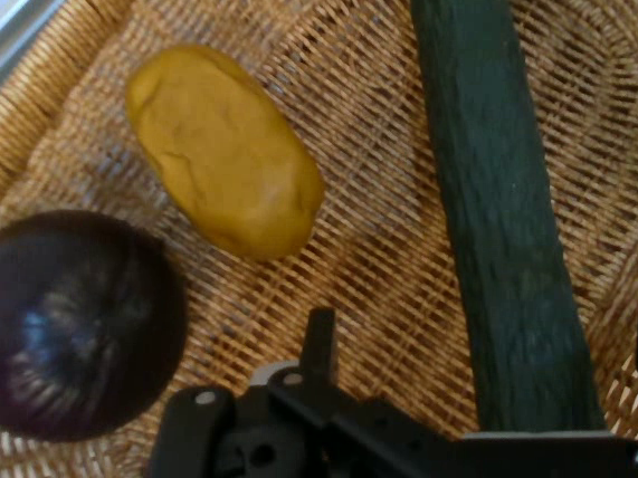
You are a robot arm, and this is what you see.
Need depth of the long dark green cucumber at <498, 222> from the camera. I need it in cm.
About 22 cm

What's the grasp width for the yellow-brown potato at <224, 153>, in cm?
About 5 cm

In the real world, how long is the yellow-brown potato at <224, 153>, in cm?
About 9 cm

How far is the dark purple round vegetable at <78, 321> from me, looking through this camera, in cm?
About 22 cm

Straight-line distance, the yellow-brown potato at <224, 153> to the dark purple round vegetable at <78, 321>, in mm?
About 73 mm

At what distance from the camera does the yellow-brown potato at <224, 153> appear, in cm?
About 24 cm

